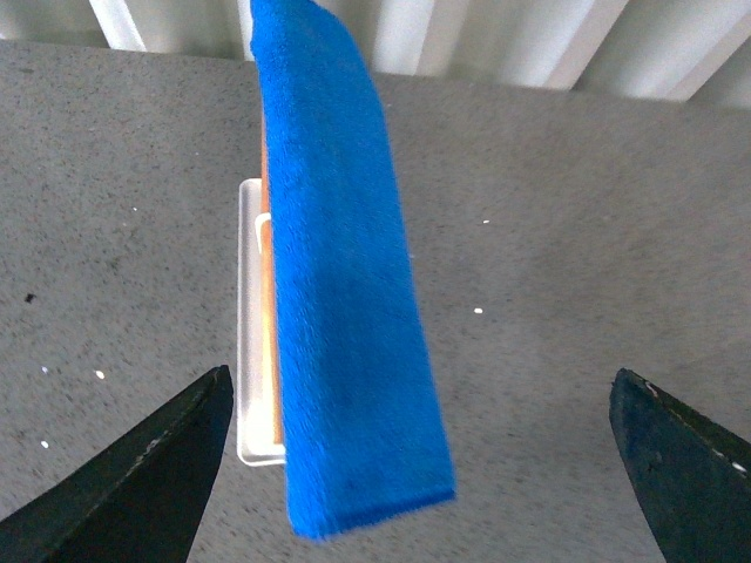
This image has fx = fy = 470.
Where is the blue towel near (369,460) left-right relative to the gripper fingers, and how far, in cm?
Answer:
Left 1.2 cm
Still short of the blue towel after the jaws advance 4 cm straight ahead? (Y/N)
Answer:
Y
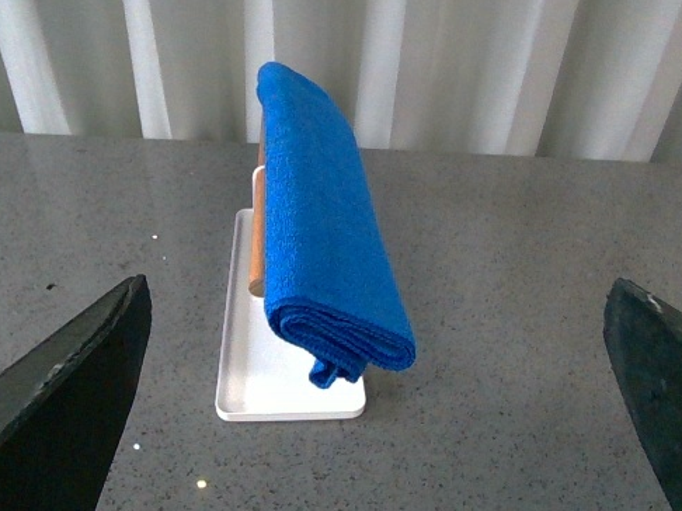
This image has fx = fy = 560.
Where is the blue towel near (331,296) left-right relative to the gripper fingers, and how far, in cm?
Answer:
Left 0.3 cm
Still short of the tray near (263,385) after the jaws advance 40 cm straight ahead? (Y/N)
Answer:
N
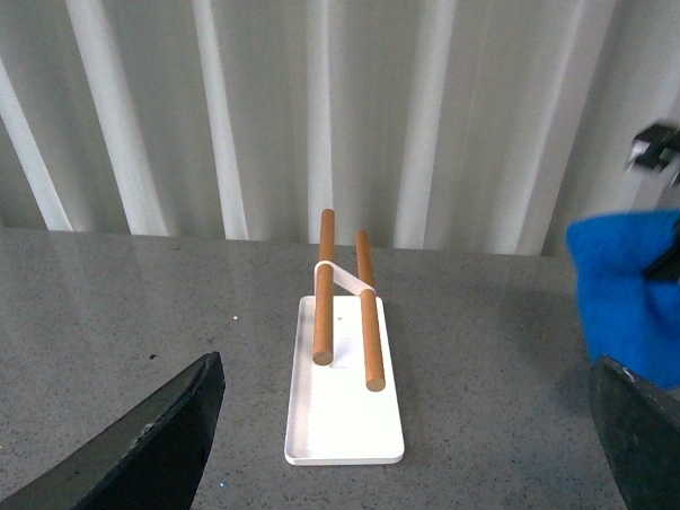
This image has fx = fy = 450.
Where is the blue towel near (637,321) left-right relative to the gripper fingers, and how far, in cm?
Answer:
Right 22.2 cm
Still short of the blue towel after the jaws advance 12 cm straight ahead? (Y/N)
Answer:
Y
